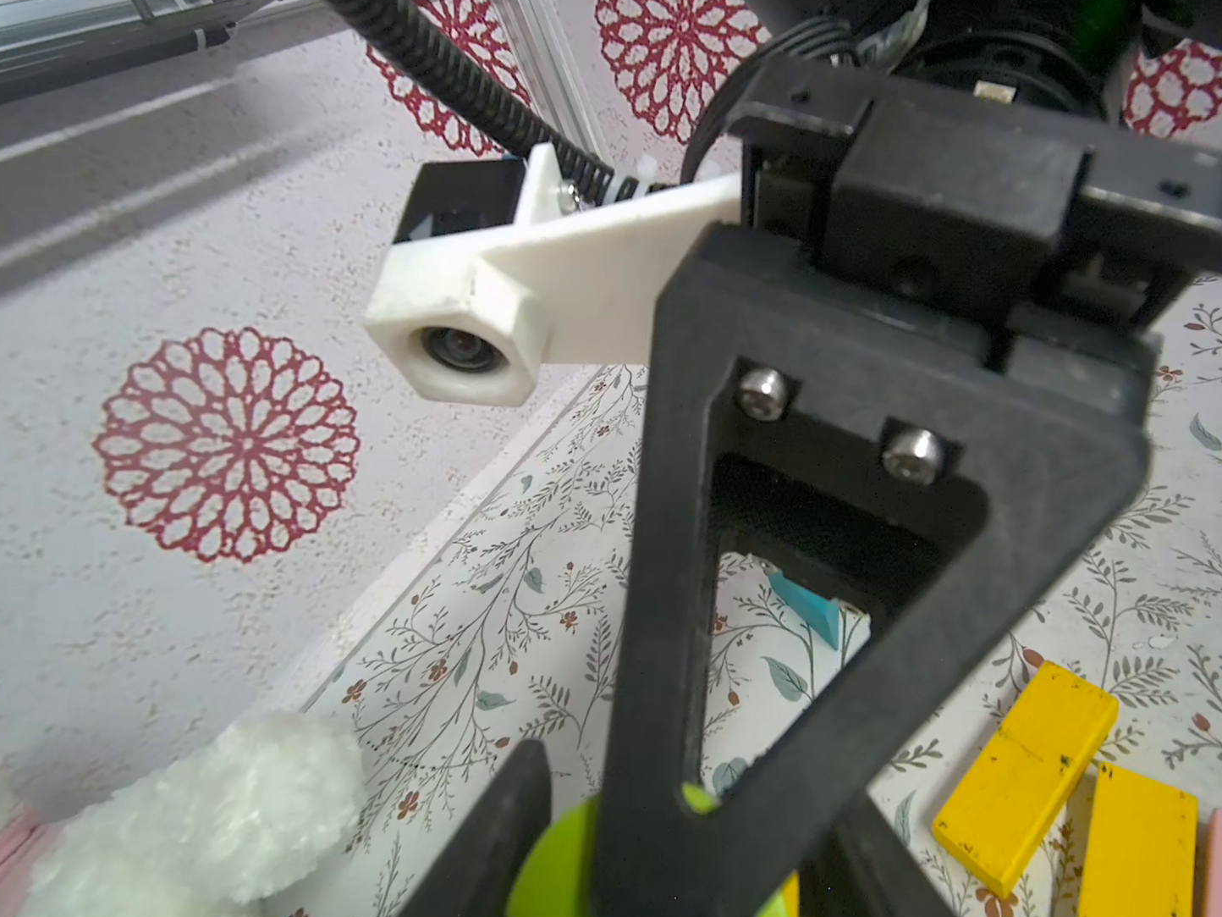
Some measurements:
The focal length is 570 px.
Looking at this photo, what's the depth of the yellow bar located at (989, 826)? It's 225mm away.
